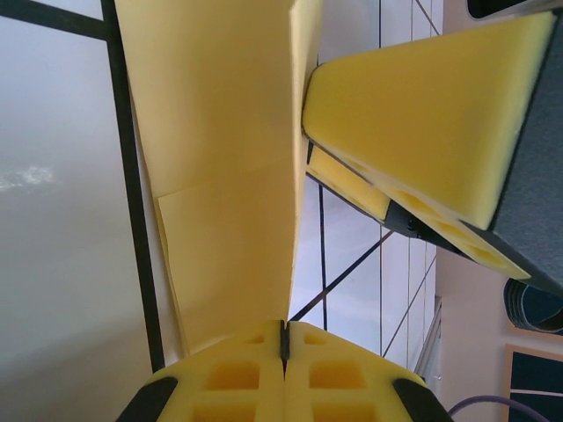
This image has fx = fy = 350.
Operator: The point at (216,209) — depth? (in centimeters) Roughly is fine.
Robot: Roughly 9 cm.
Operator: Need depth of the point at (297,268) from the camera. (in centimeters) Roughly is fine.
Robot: Roughly 15 cm.
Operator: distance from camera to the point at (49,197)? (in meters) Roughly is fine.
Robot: Roughly 0.07 m.
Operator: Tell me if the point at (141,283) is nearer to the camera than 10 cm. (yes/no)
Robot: Yes.
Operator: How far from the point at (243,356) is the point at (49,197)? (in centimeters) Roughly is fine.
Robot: Roughly 5 cm.
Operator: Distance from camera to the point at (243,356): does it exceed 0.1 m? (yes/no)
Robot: No.
